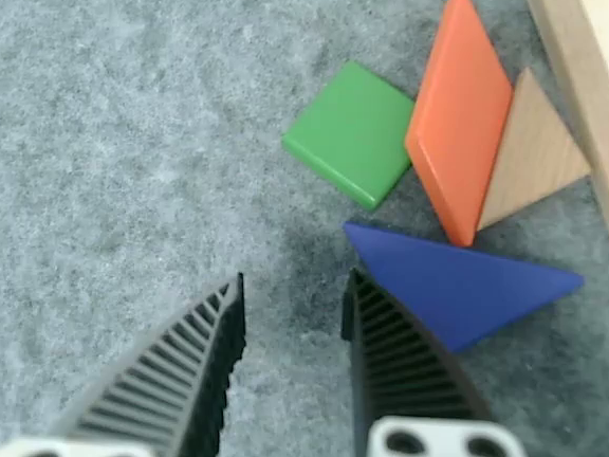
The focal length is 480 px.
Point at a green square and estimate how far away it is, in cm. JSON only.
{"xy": [349, 133], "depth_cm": 13.3}
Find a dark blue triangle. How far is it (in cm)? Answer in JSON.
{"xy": [466, 288], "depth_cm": 12.1}
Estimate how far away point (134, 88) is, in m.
0.17
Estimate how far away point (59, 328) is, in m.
0.16
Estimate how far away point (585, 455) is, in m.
0.12
